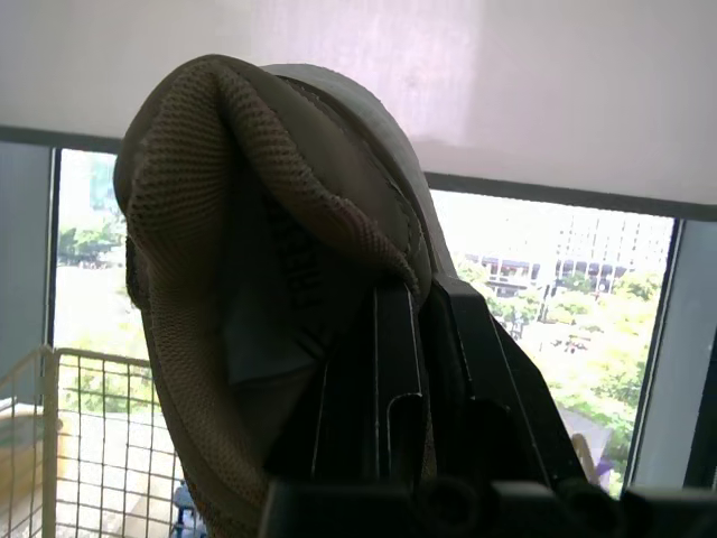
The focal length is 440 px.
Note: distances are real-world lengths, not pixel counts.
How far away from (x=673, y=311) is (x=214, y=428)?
1122 millimetres

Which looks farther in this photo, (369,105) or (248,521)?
(369,105)

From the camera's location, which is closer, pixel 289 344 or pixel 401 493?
pixel 401 493

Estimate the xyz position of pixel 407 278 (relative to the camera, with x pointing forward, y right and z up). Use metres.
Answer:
(0.087, 0.010, -0.002)

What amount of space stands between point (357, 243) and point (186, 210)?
0.098 ft

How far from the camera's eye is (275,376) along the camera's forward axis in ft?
0.35

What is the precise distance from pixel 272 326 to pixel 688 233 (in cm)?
108.8

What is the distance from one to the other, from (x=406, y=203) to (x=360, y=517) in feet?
0.22

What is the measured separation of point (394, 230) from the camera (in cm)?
8.9

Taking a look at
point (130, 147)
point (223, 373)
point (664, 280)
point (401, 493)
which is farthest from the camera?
point (664, 280)

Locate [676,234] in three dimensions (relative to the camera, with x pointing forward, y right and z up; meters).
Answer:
(0.974, 0.716, 0.072)

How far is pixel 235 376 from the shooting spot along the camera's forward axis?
10.6cm

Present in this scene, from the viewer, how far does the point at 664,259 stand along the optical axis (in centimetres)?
98.8

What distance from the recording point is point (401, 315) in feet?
0.25

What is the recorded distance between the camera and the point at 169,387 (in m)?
0.09

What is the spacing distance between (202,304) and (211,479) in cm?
3.6

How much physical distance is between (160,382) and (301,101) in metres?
0.07

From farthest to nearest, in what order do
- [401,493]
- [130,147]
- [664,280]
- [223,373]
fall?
[664,280] → [223,373] → [130,147] → [401,493]

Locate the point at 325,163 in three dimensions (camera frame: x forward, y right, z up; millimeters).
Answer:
(73, -6, 17)

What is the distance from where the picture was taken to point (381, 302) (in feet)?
0.26

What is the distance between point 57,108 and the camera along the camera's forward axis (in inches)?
29.35

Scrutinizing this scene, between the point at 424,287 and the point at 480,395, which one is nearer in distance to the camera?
the point at 480,395

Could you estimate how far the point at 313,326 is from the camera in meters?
0.10
